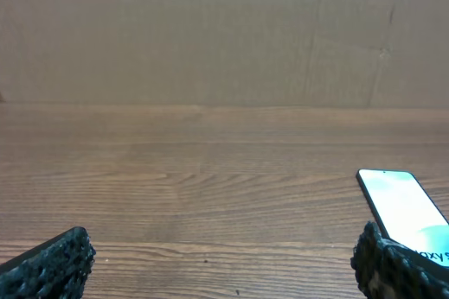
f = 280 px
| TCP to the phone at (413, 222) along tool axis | 17.4cm. |
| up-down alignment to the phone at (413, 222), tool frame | 14.7cm down. |
